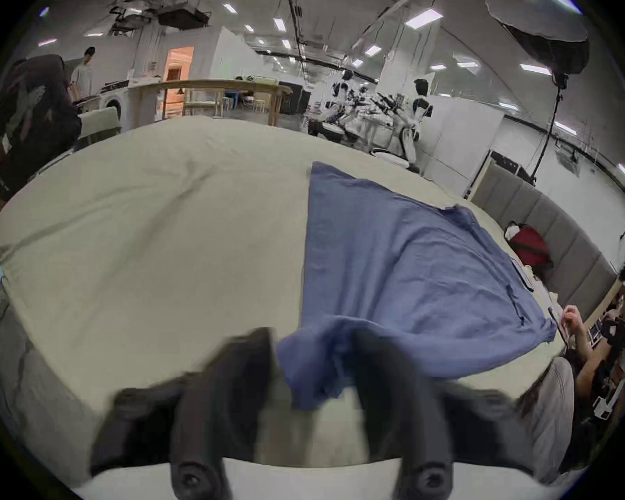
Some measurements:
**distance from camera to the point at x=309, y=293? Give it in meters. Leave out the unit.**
0.167

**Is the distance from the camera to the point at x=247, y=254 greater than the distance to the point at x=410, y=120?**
No.

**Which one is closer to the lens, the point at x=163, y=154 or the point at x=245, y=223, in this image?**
point at x=245, y=223

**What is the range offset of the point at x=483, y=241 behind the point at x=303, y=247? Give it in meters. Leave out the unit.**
0.214

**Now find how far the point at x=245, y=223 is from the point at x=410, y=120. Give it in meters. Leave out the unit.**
2.543

